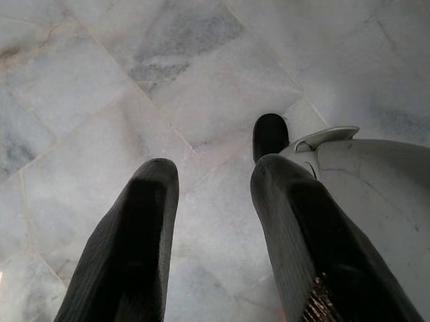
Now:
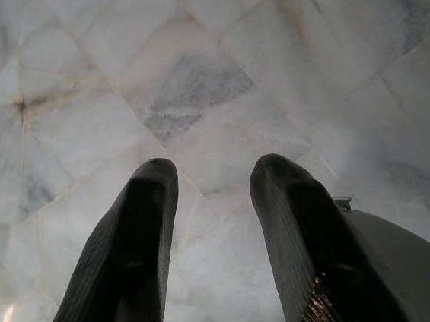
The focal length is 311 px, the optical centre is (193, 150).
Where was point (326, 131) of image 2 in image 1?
[318, 78]
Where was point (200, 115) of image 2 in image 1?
[188, 63]
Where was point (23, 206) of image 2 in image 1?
[3, 167]
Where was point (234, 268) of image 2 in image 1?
[224, 219]
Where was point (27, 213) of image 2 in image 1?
[7, 173]
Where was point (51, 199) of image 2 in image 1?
[32, 158]
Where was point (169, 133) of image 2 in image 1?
[155, 84]
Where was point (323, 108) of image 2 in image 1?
[315, 54]
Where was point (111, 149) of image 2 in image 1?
[94, 102]
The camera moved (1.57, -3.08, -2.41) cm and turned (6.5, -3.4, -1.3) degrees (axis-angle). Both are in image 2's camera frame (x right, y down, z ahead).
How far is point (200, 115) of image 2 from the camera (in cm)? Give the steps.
Match in image 1: (188, 63)
Lens distortion: small
With the camera's turn undone = (188, 63) rotated by (-6.5, 3.4, 1.3) degrees = (208, 100)
Parallax in y = 100 - 115 = -15 px
Pixels from centre = 100 - 150 = -50 px
Depth = (focal length · move down - pixels from centre · move ahead) / parallax = (311 · (-3.08) - (-50) · (-2.41)) / (-15) = (-957.88 - 120.5) / (-15) = -1078.38 / (-15) = 71.9 cm
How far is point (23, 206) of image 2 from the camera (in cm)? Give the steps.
Match in image 1: (3, 167)
Lens distortion: small
With the camera's turn undone = (3, 167) rotated by (-6.5, 3.4, 1.3) degrees = (25, 198)
Parallax in y = 198 - 206 = -8 px, too small to triangulate
Depth by eye ≈ 82.5 cm
